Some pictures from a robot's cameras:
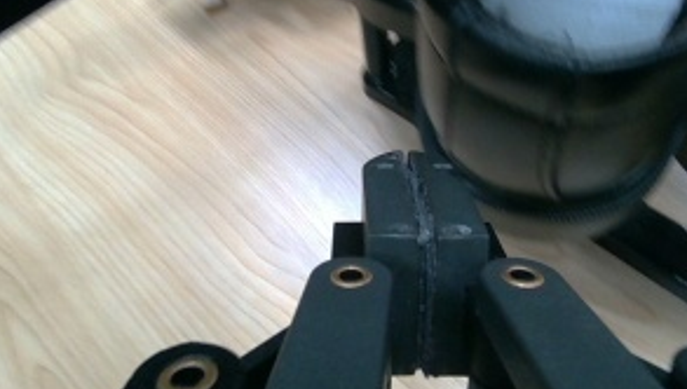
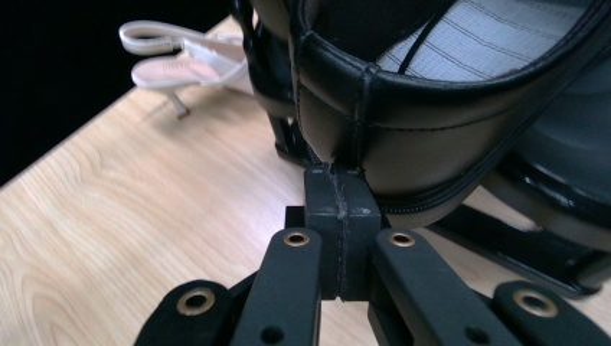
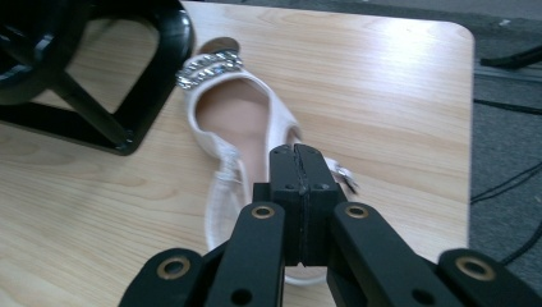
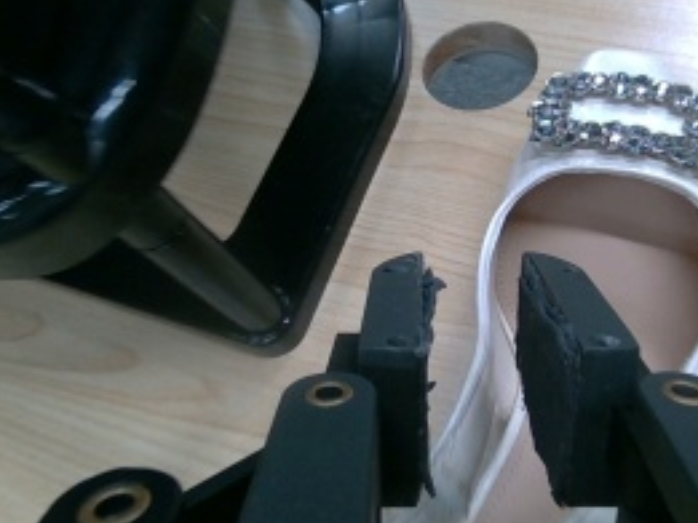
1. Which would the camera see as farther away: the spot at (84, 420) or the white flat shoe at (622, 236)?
the spot at (84, 420)
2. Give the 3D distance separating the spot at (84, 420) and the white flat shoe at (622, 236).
around 20.2 centimetres
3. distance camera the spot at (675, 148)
around 15.1 centimetres
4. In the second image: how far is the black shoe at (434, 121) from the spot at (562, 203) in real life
around 9.6 centimetres
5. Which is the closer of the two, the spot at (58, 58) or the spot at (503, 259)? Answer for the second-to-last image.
the spot at (58, 58)
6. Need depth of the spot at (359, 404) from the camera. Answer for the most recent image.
around 6.9 centimetres
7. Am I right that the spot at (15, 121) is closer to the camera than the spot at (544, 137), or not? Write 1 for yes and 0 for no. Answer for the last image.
1
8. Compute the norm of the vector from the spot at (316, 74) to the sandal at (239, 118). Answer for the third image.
around 10.3 centimetres
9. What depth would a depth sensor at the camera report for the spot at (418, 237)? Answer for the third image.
around 18.9 centimetres
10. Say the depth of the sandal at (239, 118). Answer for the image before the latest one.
around 21.6 centimetres
